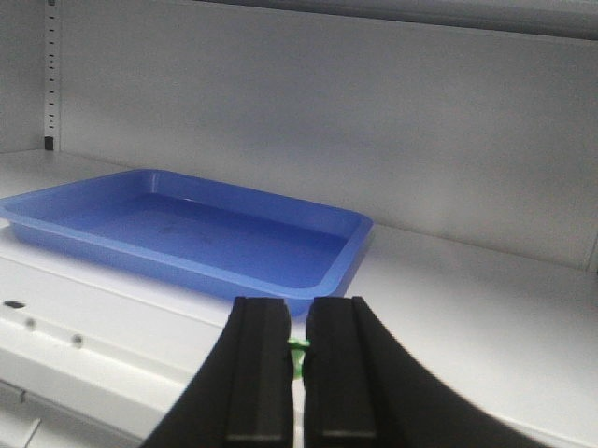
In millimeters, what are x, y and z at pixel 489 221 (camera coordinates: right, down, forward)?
(251, 16, 608)

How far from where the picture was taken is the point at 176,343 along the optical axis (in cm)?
30.7

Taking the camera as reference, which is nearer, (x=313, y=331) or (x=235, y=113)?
(x=313, y=331)

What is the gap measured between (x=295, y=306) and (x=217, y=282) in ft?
0.20

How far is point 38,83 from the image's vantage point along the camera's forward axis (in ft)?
2.55

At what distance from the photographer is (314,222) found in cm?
57.3

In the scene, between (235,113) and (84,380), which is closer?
(84,380)

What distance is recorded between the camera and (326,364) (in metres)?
0.09

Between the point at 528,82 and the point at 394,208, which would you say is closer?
the point at 528,82

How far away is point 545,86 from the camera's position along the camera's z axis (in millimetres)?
556

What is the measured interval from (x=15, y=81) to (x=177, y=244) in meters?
0.48

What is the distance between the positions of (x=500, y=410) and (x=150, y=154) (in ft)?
2.07

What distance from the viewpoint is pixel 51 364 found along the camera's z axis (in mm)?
281

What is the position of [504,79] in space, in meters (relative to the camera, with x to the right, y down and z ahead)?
(0.253, -0.159, 0.568)

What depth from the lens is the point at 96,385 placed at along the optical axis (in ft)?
0.89

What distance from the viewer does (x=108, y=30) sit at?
0.73 m

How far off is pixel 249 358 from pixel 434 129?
22.30 inches

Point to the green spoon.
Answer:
[297, 355]
